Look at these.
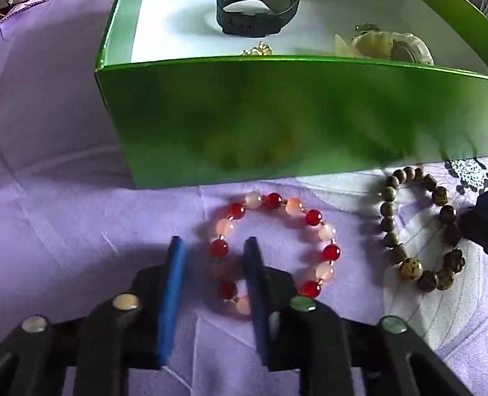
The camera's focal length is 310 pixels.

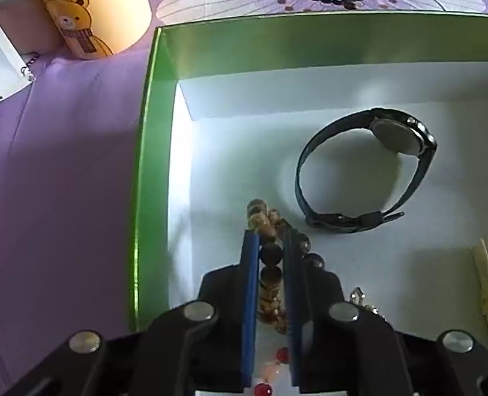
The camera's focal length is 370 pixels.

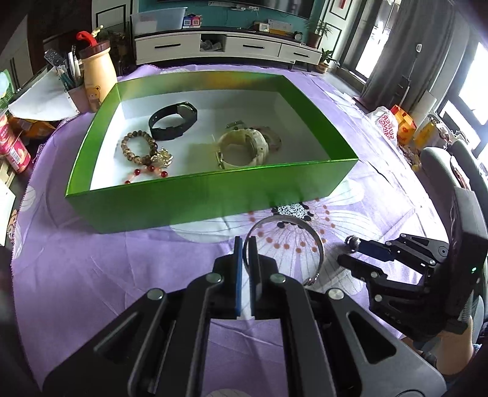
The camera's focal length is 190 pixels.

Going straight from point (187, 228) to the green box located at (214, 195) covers 0.052 metres.
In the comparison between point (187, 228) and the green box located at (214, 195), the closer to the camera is the green box located at (214, 195).
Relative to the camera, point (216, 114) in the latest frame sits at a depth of 0.286 metres.
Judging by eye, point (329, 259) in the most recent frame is 0.183 metres from the camera.
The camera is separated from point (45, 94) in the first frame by 0.166 metres.
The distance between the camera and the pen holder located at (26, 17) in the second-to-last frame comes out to 0.202 metres.
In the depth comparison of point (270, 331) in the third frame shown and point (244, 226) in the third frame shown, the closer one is point (270, 331) in the third frame shown.
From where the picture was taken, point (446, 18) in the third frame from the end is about 0.205 metres away.
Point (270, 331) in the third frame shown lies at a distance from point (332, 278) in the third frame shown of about 0.086 metres.
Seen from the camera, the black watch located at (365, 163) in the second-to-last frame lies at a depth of 0.187 metres.
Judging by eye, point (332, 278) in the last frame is 0.171 metres from the camera.
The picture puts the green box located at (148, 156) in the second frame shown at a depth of 0.125 metres.
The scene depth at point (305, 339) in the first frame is 0.072 metres.
